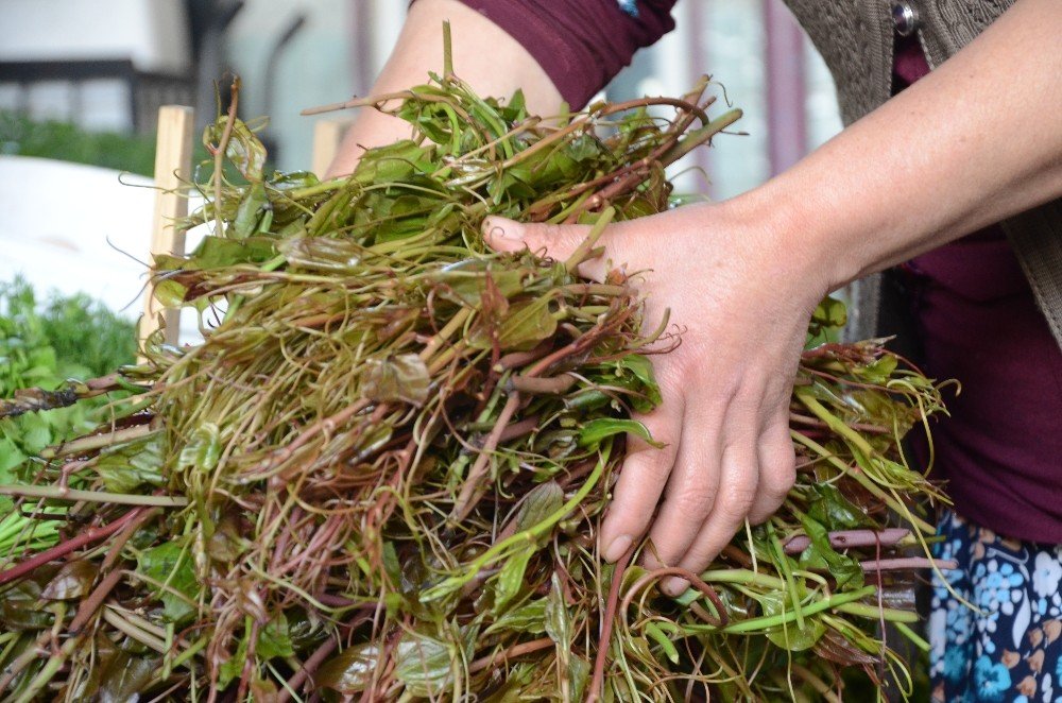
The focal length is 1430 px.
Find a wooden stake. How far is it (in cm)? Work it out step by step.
Pixel: (169, 207)
Endpoints: (141, 358), (177, 105)
Size in pixels = √((177 - 141)² + (358 - 105)²) = 256 px
Real size ≈ 16.7 cm
Distance = focal length · real size / size in pixels = 1430 · 16.7 / 256 = 93.3 cm
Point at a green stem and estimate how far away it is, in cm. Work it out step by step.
Pixel: (518, 538)
Endpoints: (425, 602), (607, 462)
Size in pixels = √((607 - 425)² + (602 - 462)²) = 230 px
Real size ≈ 9.1 cm
Distance = focal length · real size / size in pixels = 1430 · 9.1 / 230 = 56.6 cm
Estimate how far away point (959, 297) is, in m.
0.81
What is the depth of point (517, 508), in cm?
59.1
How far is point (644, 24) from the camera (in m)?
0.83
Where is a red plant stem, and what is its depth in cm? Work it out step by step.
Pixel: (483, 460)
Endpoints: (456, 519), (516, 392)
Size in pixels = √((516 - 456)² + (519 - 392)²) = 140 px
Real size ≈ 5.5 cm
Distance = focal length · real size / size in pixels = 1430 · 5.5 / 140 = 56.2 cm
